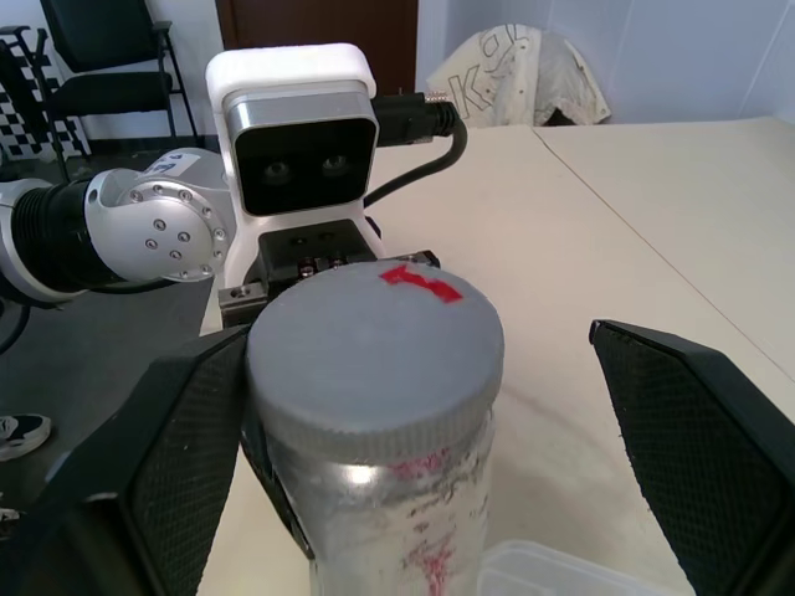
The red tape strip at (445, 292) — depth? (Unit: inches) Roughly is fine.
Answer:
4 in.
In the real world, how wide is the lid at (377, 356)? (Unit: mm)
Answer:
45 mm.
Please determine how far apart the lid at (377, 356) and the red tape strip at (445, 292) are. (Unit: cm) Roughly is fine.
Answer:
2 cm.
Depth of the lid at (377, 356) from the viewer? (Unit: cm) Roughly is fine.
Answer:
9 cm.
